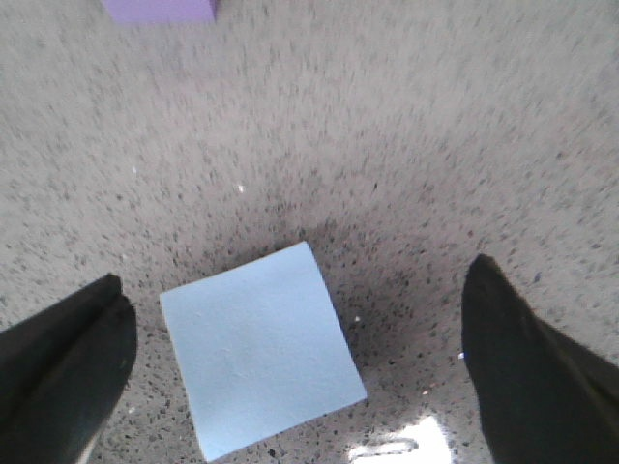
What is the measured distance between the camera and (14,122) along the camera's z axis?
0.867 ft

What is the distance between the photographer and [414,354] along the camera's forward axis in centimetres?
22.4

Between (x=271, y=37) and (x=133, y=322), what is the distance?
223 millimetres

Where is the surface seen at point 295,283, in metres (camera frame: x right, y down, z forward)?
(-0.005, 0.027, 0.175)

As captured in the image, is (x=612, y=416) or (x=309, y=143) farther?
(x=309, y=143)

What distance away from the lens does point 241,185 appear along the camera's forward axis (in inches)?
9.89

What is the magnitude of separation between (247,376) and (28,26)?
252mm

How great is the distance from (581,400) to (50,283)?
0.238 metres

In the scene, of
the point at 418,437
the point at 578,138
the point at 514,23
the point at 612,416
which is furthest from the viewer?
the point at 514,23

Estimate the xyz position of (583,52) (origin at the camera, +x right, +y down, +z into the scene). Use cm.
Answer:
(15.6, -9.0, 27.3)

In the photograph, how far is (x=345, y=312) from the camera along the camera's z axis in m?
0.230

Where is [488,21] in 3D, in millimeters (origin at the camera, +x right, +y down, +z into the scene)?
(105, -111, 281)

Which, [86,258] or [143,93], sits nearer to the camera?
[86,258]

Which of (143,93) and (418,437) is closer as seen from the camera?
(418,437)

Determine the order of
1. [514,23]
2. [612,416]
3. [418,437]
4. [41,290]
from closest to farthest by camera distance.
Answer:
1. [612,416]
2. [418,437]
3. [41,290]
4. [514,23]

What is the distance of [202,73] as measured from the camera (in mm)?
273

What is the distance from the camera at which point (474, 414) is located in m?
0.216

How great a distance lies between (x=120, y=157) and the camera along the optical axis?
10.13 inches

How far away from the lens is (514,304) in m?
0.085

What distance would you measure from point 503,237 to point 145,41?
22.8 centimetres

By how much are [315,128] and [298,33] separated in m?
0.063

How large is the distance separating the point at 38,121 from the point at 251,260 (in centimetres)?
14.4

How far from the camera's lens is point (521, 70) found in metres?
0.270
